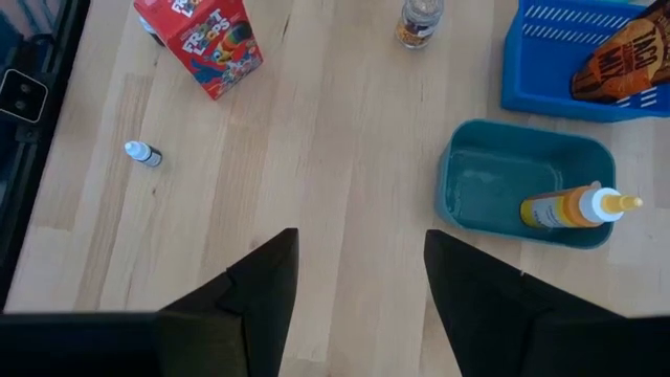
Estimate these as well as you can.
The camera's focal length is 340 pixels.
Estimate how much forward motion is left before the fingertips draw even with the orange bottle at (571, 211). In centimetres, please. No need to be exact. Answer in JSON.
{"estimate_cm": 17}
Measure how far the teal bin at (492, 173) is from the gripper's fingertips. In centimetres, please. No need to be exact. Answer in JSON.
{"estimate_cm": 31}
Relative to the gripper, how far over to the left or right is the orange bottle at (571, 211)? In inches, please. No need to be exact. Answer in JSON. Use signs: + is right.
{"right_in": 8}
